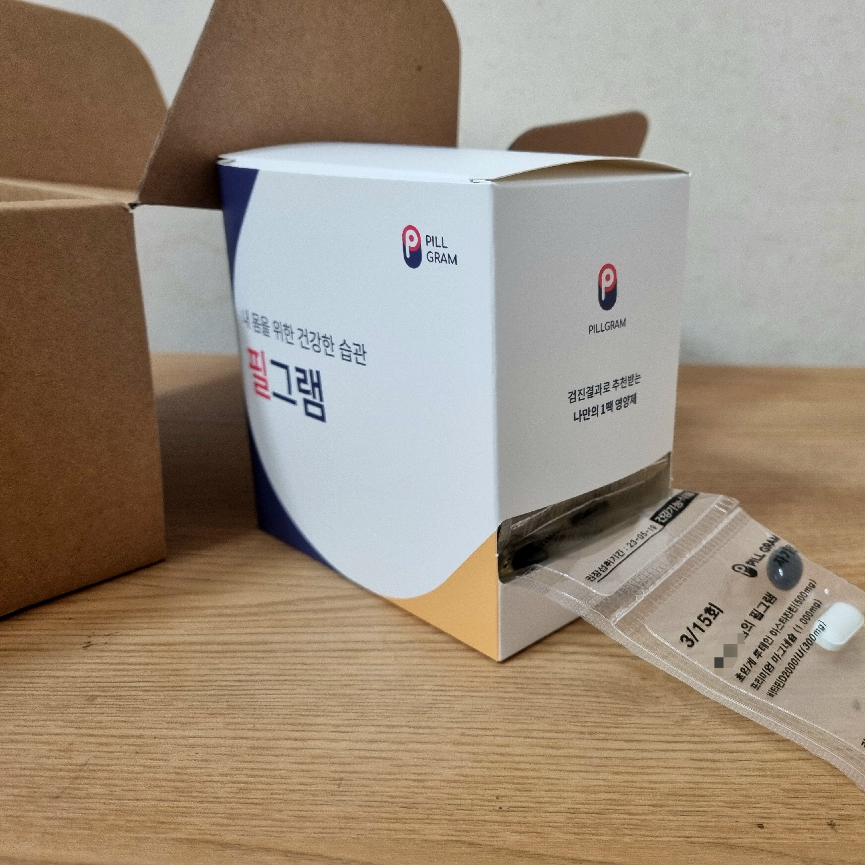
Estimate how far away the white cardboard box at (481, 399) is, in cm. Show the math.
Endpoints: (491, 149), (491, 658)
Physical size ≈ 15.6 cm
Size in pixels = 658 - 149 = 509 px
Focal length ≈ 870 px
Depth = focal length · physical size / size in pixels = 870 · 15.6 / 509 = 26.7 cm
